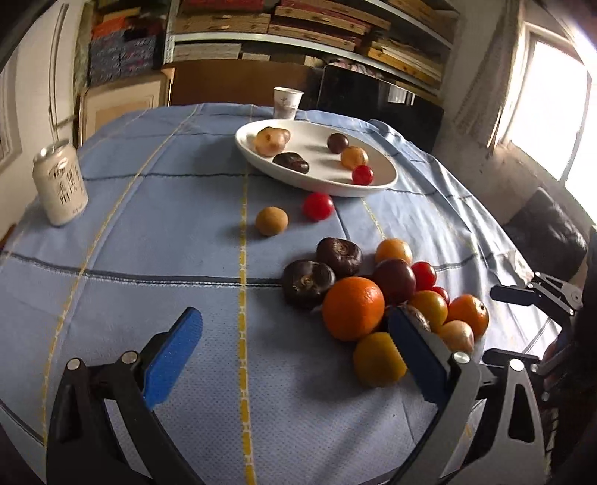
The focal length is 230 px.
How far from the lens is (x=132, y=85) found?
80.5cm

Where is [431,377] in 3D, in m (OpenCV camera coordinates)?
(0.050, 0.048, 0.064)

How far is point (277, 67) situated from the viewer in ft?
3.354

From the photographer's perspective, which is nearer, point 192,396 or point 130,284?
point 192,396

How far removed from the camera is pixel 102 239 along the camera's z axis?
0.170 metres

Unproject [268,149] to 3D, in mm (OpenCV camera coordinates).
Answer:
(-38, -137, 304)

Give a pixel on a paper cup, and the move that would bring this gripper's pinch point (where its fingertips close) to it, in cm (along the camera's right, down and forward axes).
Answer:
[287,103], offset (-1.8, -37.7, 34.4)

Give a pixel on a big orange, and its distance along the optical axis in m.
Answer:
(353, 308), 0.136 m

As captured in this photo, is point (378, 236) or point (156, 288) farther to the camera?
point (378, 236)

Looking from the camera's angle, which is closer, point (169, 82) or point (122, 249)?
point (122, 249)

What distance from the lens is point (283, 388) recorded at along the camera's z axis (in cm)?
12.2

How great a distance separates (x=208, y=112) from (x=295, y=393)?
619 millimetres

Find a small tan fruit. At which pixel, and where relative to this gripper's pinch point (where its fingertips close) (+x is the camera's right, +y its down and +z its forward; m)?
[271,221], offset (-0.021, -0.057, 0.075)

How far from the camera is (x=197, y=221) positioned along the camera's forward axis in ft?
0.701

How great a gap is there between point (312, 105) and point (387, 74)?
644mm

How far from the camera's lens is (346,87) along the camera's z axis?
3.569 ft

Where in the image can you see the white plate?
(373, 187)

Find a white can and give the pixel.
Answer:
(60, 183)

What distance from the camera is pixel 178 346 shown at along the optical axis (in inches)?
3.24

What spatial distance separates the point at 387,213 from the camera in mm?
294

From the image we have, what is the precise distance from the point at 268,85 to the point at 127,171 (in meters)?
1.168

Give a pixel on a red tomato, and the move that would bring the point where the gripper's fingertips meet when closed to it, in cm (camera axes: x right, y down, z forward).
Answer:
[318, 206], offset (2.4, -7.5, 10.2)

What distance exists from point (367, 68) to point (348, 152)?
141.6 centimetres
